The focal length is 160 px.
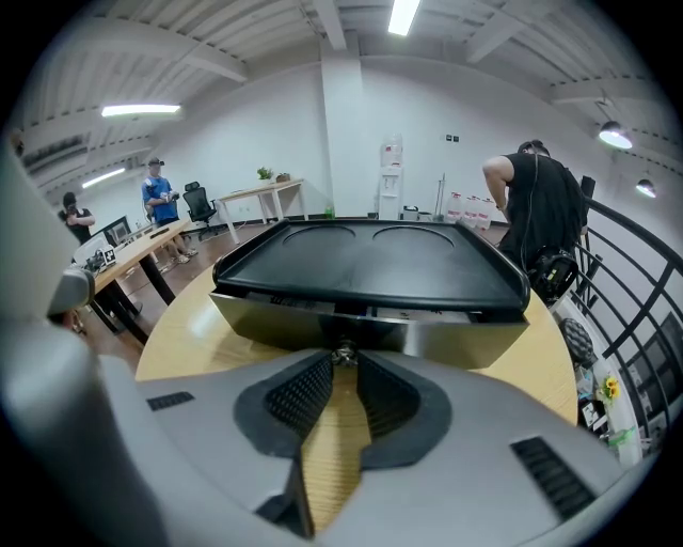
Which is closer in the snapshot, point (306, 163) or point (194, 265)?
point (194, 265)

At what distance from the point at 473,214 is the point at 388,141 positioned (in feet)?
5.572

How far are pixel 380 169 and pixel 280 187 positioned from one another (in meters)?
1.460

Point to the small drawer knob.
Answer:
(344, 353)

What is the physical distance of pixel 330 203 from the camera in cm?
263.0

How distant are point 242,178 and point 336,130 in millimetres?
1938

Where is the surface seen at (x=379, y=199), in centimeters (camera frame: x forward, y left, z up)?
(237.1, -59.2, 114.0)

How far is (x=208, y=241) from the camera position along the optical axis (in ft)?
8.062

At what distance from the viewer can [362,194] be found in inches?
89.64

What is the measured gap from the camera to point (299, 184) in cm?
249.8

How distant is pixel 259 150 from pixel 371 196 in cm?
208.7

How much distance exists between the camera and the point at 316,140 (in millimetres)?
2067

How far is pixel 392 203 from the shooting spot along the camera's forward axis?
214.1cm

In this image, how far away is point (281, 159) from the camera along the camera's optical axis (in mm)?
2286

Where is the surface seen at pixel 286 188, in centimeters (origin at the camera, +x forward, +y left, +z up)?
(256.7, 96.8, 146.2)

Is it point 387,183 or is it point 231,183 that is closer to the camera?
point 387,183

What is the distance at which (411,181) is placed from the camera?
2.150m

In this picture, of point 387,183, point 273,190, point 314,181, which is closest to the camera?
point 273,190
